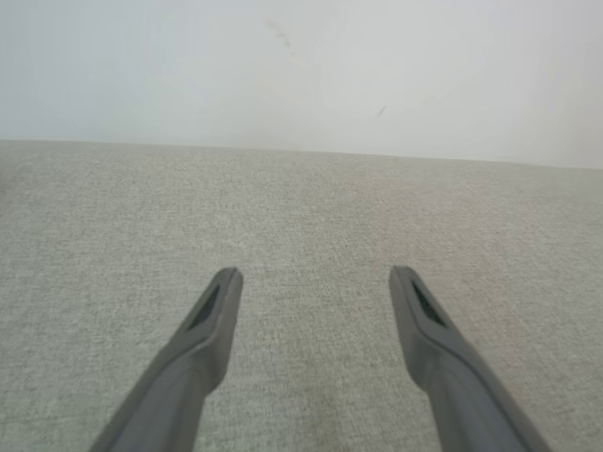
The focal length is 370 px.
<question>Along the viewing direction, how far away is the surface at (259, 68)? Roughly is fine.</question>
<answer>46 centimetres.</answer>
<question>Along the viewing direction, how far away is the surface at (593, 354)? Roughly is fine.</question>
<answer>18 centimetres.</answer>
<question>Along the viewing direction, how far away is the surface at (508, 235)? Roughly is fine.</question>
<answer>25 centimetres.</answer>
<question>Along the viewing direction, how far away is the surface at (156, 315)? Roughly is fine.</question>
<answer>16 centimetres.</answer>
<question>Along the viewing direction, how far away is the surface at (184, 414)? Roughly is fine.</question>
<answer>7 centimetres.</answer>
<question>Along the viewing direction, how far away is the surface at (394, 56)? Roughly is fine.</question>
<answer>50 centimetres.</answer>
